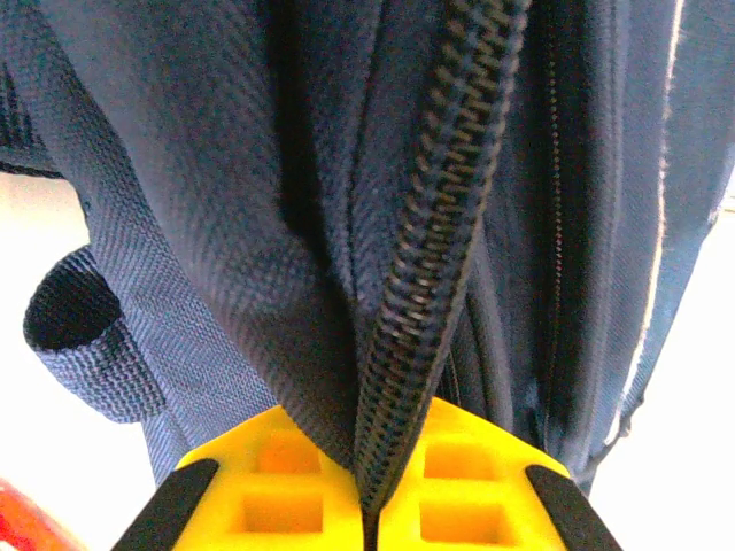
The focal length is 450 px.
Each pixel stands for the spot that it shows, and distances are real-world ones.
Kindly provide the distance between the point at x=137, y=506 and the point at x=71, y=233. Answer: About 8.5 centimetres
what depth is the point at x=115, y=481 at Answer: About 12.5 centimetres
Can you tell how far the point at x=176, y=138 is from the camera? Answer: About 5.4 centimetres
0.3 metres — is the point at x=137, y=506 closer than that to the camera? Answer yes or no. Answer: Yes
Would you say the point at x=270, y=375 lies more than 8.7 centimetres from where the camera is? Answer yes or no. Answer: No
